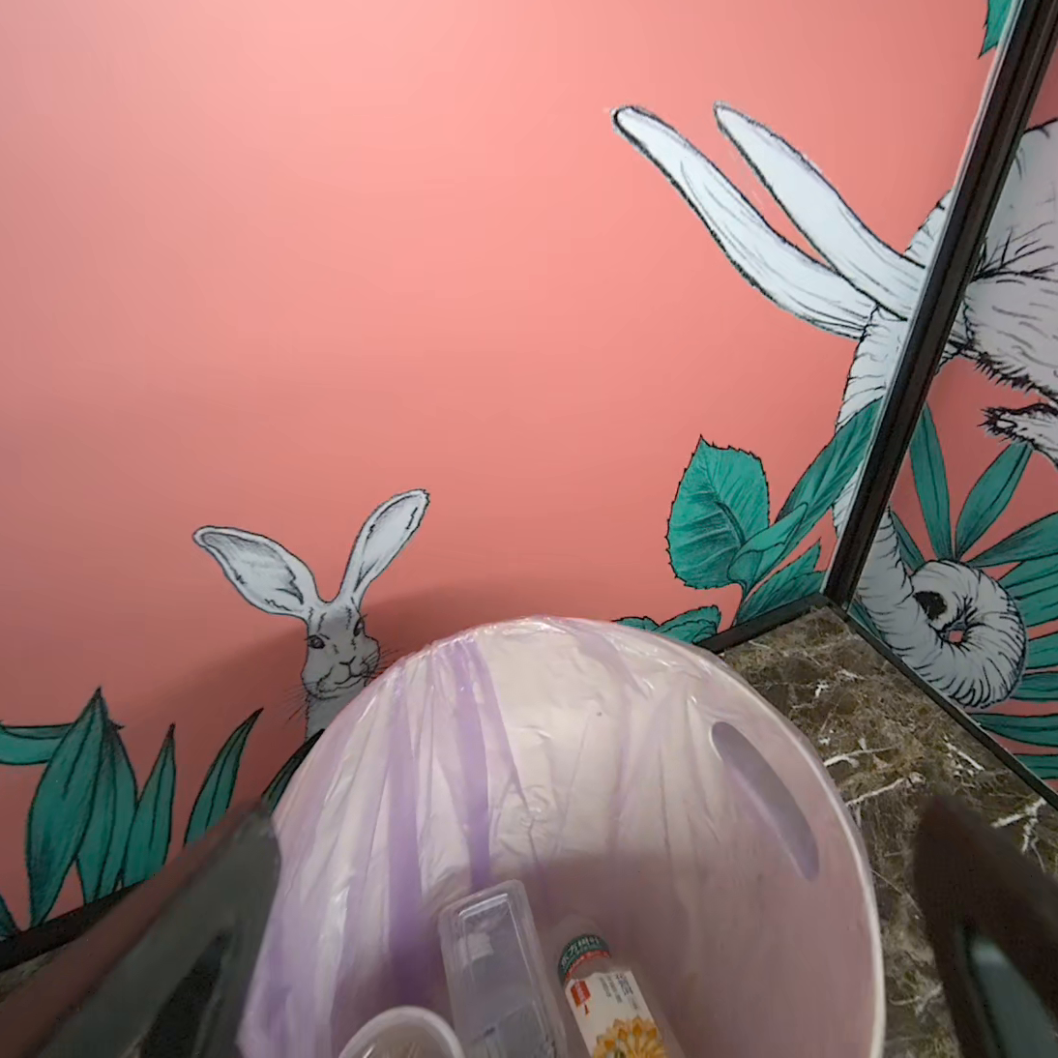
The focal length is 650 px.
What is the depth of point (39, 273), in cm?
35.2
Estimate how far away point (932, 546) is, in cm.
81.8
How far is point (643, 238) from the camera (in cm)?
53.9
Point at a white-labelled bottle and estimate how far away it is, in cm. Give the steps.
Location: (605, 995)
Edge pixels: (570, 1012), (642, 978)
Span in pixels = sqrt((642 - 570)^2 + (1012 - 978)^2) = 80 px
Actual span ≈ 5.1 cm
Distance = focal length * actual span / span in pixels = 650 * 5.1 / 80 = 41.4 cm
